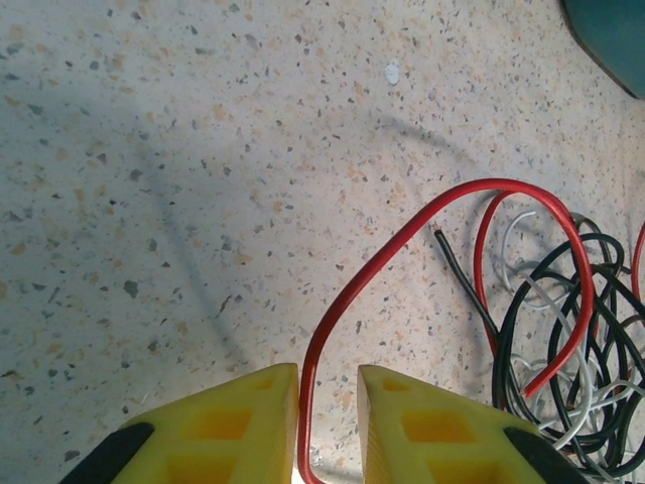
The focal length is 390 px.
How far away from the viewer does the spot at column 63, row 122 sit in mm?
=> Approximately 92 mm.
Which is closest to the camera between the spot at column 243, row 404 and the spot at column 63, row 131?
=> The spot at column 243, row 404, it seems.
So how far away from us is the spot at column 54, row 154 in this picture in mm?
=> Around 91 mm.
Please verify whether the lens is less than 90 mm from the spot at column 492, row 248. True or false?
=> False.
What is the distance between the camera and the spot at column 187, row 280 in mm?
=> Somewhere near 106 mm.
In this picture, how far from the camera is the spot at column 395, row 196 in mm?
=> 146 mm.
